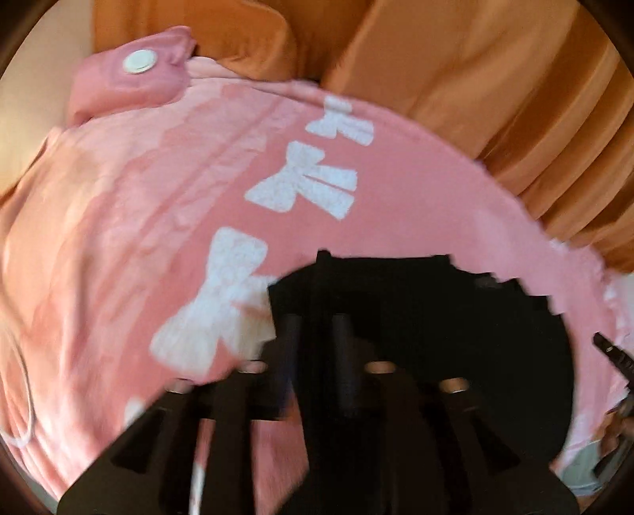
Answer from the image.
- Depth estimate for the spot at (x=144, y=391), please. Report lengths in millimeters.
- About 114 mm
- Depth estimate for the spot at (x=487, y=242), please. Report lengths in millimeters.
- About 290 mm
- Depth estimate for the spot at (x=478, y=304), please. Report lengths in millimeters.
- About 213 mm
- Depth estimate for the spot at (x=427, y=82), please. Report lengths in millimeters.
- About 291 mm
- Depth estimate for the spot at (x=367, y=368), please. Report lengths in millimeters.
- About 80 mm
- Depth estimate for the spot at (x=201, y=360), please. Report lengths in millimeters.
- About 141 mm
